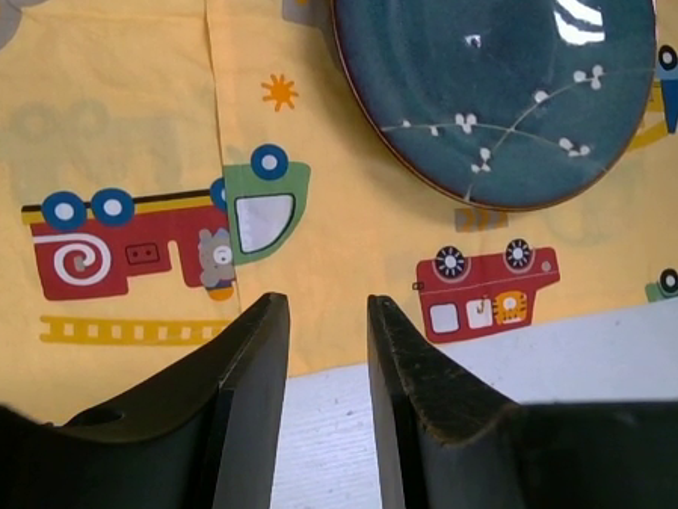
what depth is the surface at (299,163) at
Tell me briefly.
Answer: Close to 30.8 cm.
does the plate at (494,29) exceed 20 cm in distance from the camera
Answer: Yes
how far away is the surface at (11,67) from the camera in this shot
Tell me briefly.
Answer: Estimated at 26.2 cm.
What's the distance from my viewpoint to the surface at (630,254)? Tell me briefly.
Answer: Approximately 39.4 cm.
What depth would a depth sensor at the camera report for the surface at (40,304)? Answer in a sentence.
Answer: The depth is 27.1 cm.
Tell me how far into the scene the surface at (601,434) sits, measured from the camera. Tell me briefly.
Answer: About 3.3 cm from the camera.
